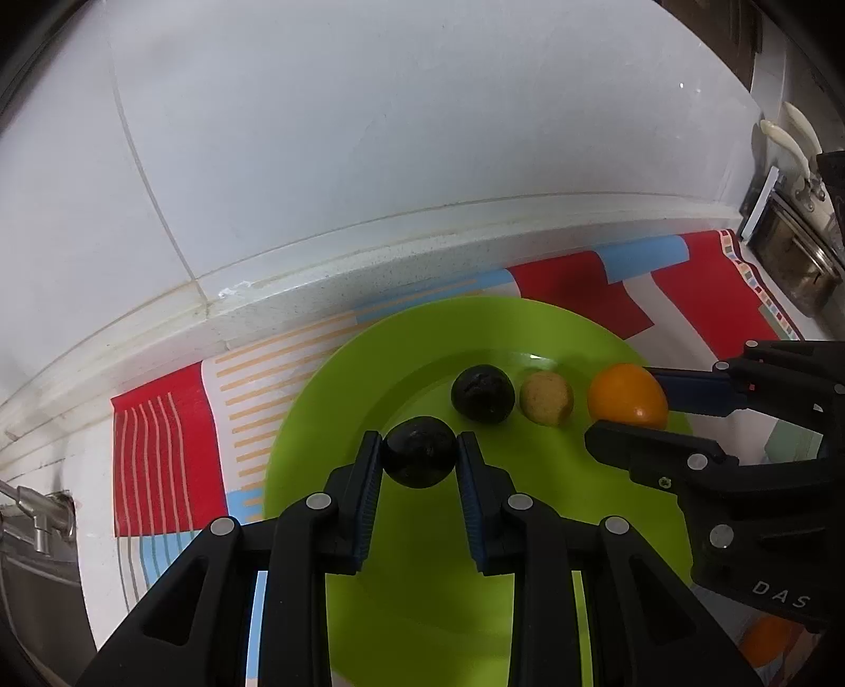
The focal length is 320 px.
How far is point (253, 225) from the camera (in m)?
0.141
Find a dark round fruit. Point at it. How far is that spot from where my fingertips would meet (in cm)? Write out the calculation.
Where the fingertips would meet: pixel (417, 443), depth ≈ 13.1 cm
Dark round fruit: pixel (421, 449), depth ≈ 10.4 cm
Ahead = object depth - fingertip depth = 10.4 - 13.1 = -2.7 cm
Right of the fingertips ≈ 0.1 cm
Down from the fingertips ≈ -0.5 cm
Total distance = √(ahead² + right² + down²) = √((-2.7)² + 0.1² + (-0.5)²) = 2.7 cm
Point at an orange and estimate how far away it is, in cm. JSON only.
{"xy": [623, 392], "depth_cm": 10.2}
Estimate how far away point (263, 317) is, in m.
0.170
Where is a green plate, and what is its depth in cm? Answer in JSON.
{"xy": [418, 616], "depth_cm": 10.3}
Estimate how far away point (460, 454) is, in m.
0.105
